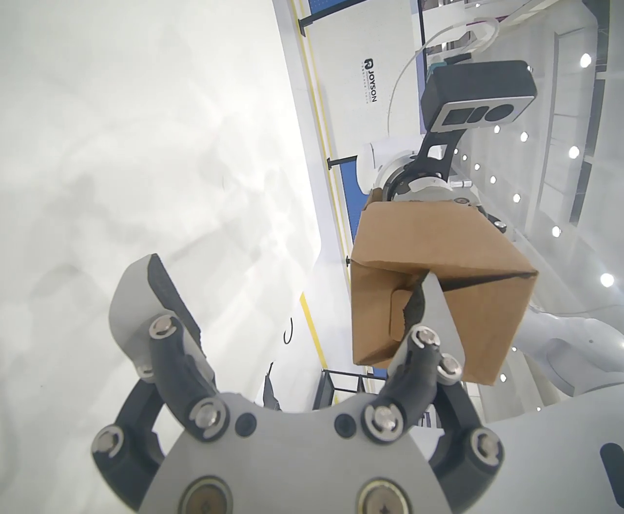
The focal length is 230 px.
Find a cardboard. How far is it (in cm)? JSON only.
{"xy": [401, 240], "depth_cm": 13.4}
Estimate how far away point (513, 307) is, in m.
0.110
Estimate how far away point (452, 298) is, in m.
0.120
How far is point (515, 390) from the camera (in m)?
3.923
